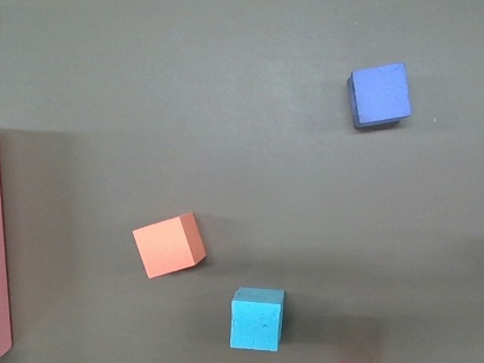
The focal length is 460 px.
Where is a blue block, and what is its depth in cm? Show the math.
Position in the image: (256, 308)
Opposite edges: (231, 317), (281, 320)
Apparent size = √((281 - 231)² + (320 - 317)²) = 50 px
True size ≈ 5.9 cm
Distance = focal length · true size / apparent size = 460 · 5.9 / 50 = 54.3 cm
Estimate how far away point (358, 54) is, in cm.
55.6
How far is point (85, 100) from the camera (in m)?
0.576
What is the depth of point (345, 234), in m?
0.587
